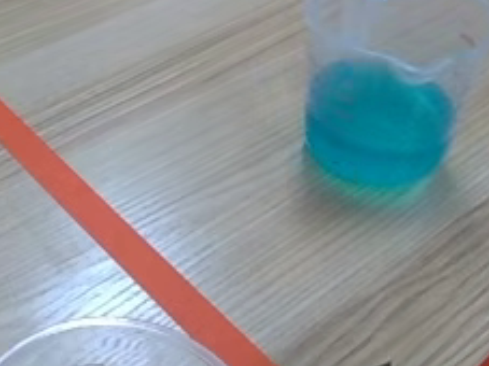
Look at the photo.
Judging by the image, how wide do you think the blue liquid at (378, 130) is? 7 centimeters
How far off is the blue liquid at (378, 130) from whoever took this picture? 42 centimeters
